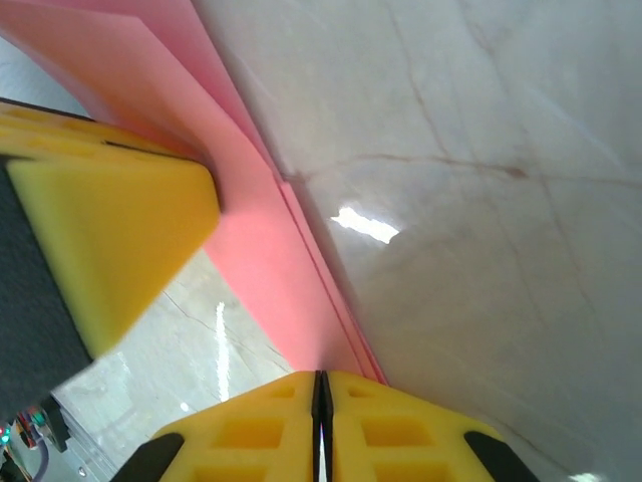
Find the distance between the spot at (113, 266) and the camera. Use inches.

Approximately 2.6 inches

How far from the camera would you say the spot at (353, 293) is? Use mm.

Approximately 80 millimeters

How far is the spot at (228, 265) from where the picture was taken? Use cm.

Approximately 10.1 centimeters

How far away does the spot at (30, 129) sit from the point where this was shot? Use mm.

Approximately 75 millimeters

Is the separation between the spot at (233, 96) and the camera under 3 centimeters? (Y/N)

N

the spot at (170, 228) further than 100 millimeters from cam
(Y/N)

N

